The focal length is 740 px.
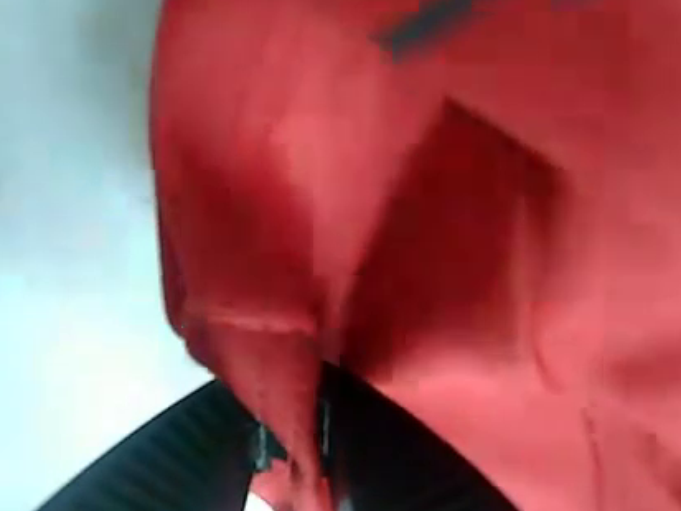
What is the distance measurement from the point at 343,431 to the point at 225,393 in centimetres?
2.1

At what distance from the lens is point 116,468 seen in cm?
10.1

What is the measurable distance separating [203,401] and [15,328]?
0.169 feet

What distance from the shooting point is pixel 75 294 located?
0.458ft

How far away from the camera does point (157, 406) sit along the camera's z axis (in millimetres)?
158

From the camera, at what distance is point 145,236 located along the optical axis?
12.6 centimetres

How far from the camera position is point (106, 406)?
0.524 ft

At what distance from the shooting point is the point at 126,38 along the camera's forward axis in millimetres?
105

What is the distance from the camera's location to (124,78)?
0.108m

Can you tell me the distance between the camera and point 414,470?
106 millimetres

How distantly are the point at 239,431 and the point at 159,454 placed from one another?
0.014 meters

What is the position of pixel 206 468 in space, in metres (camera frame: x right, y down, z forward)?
(-0.019, 0.030, 0.104)

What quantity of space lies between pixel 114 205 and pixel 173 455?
43mm

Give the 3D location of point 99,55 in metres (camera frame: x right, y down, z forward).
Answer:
(-0.034, -0.029, 0.107)

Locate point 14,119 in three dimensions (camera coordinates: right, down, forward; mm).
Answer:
(-51, -21, 116)

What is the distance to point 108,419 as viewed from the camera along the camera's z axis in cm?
16.3
